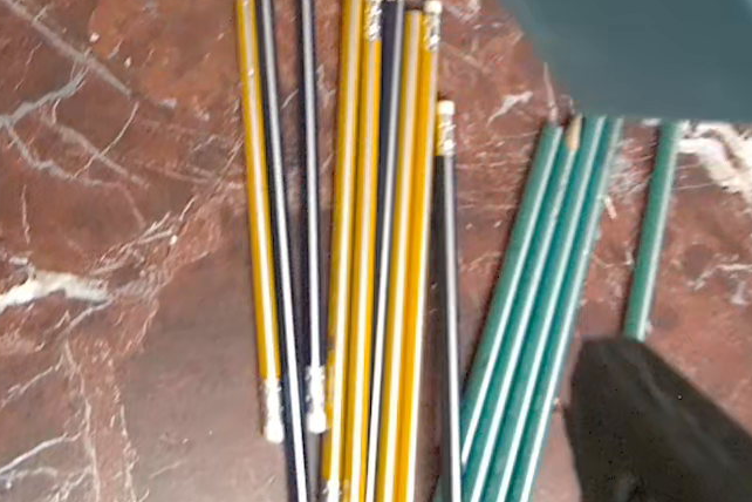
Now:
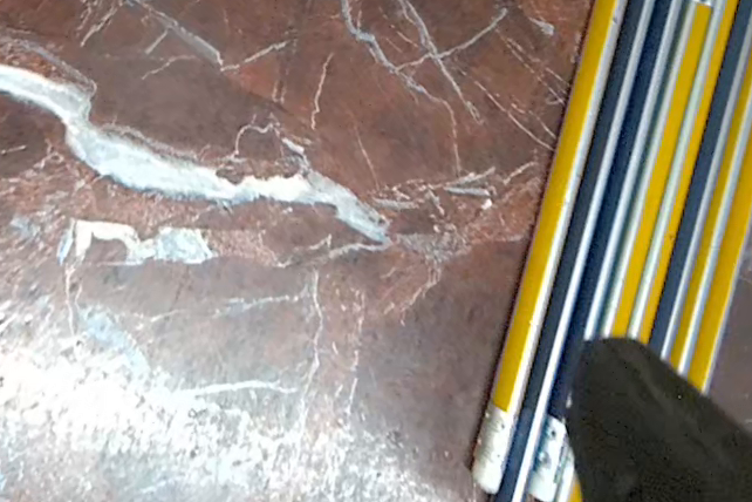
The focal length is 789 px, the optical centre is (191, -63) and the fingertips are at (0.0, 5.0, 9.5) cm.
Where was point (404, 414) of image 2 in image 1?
[168, 417]
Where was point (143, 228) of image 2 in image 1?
out of view
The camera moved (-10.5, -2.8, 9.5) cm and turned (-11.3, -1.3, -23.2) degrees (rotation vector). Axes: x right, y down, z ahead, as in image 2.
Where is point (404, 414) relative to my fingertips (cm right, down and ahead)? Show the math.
Same point in image 1: (168, 417)
Lens distortion: small
Corrected for the turn = (168, 417) rotated by (11.3, 1.3, 23.2) degrees = (46, 188)
Shift in x = 46 - 404 = -358 px
Pixels from centre = 46 - 191 = -145 px
Depth = (focal length * move right - pixels from centre * move ahead) / shift = (789 * (-10.5) - (-145) * 9.5) / (-358) = (-8284.5 - (-1377.5)) / (-358) = -6907 / (-358) = 19.3 cm
Right of the camera ≈ 5.2 cm
Down from the camera ≈ 10.9 cm
From the fingertips = (right, down, depth) - fingertips = (5.2, 10.9, 19.3) - (0.0, 5.0, 9.5) = (5.2, 5.9, 9.8) cm
Between the fingers? no
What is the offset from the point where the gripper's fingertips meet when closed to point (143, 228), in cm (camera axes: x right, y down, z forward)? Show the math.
Same point in image 1: out of view, so can't triangulate
Depth by eye ≈ 18.9 cm
Right of the camera ≈ -1.1 cm
Down from the camera ≈ 6.5 cm
From the fingertips = (right, down, depth) - fingertips = (-1.1, 6.5, 18.9) - (0.0, 5.0, 9.5) = (-1.1, 1.5, 9.4) cm
Between the fingers? no
